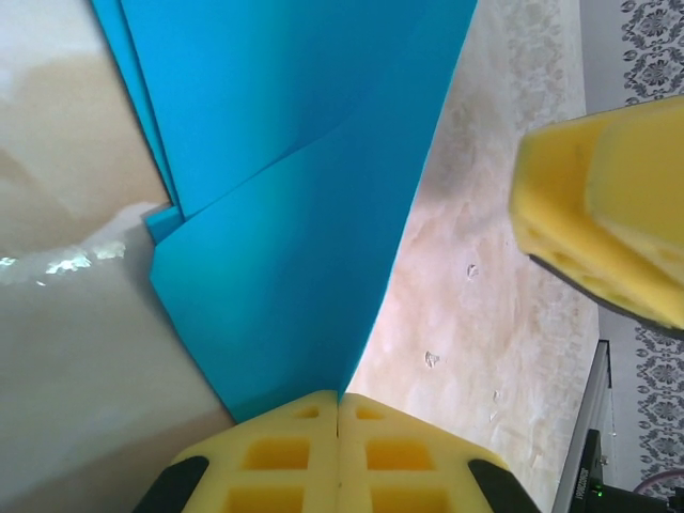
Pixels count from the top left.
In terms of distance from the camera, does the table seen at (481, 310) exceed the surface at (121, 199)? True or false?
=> True
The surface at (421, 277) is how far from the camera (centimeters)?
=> 15.0 cm
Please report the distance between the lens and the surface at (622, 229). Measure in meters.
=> 0.061 m
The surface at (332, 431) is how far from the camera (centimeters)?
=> 7.2 cm
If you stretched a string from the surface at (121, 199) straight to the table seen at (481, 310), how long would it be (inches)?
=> 6.7 in
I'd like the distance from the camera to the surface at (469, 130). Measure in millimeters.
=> 192 mm
